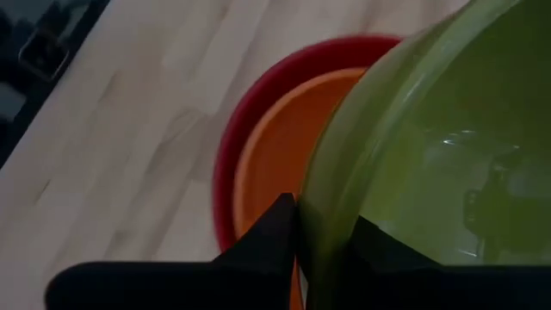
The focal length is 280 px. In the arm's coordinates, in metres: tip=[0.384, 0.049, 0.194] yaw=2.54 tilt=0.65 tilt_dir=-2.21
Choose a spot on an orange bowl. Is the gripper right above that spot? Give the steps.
Orange bowl: at (275, 155)
Going straight down, the gripper lands at: (304, 203)
Offset right in the picture ≈ -0.009 m
Offset up in the picture ≈ 0.055 m
Picture right, in the arm's axes = (cos(yaw), sin(yaw)) = (cos(2.54), sin(2.54)) = (-0.824, 0.566)
Picture up, in the arm's axes = (-sin(yaw), cos(yaw)) = (-0.566, -0.824)
Move = offset right × picture right + offset up × picture up = -0.009 × (-0.824, 0.566) + 0.055 × (-0.566, -0.824) = (-0.024, -0.050) m
Goal = tip + move = (0.384, 0.049) + (-0.024, -0.050) = (0.360, -0.001) m
Length of the move = √((-0.024)² + (-0.050)²) = 0.055 m
Lined up (within 0.02 m)? 0.055 ≥ 0.02, so no
